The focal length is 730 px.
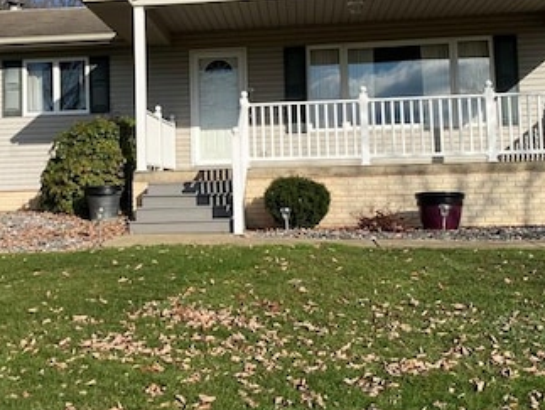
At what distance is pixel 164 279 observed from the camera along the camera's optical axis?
6.77 metres

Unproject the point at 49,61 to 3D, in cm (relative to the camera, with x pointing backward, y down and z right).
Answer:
(-1340, -274, -427)

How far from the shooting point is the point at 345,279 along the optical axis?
6788 mm

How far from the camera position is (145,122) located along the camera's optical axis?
10.9m

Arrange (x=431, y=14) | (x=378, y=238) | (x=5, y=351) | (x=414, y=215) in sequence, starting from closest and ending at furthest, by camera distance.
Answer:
1. (x=5, y=351)
2. (x=378, y=238)
3. (x=414, y=215)
4. (x=431, y=14)

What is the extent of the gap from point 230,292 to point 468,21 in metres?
8.70

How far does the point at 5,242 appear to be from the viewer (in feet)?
30.1

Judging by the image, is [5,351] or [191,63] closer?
[5,351]

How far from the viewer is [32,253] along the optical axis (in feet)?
26.9

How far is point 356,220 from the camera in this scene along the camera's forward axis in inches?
422

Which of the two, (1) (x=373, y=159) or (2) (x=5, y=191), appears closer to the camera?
(1) (x=373, y=159)

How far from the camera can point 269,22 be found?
1281 cm

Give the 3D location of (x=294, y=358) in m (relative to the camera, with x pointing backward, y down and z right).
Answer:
(-4.87, 0.98, 0.13)

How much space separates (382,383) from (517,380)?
2.55ft

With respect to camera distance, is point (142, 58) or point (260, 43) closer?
point (142, 58)

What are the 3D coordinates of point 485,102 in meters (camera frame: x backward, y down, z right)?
(-11.45, -1.59, 3.21)

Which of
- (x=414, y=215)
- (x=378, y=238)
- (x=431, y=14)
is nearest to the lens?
(x=378, y=238)

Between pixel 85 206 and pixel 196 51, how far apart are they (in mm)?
3756

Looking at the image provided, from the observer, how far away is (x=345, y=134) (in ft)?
38.0

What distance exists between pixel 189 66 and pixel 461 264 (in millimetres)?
7488

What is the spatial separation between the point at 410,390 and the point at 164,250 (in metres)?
4.26

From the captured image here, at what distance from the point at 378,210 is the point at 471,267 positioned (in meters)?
3.48

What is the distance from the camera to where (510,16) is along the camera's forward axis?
13.0m
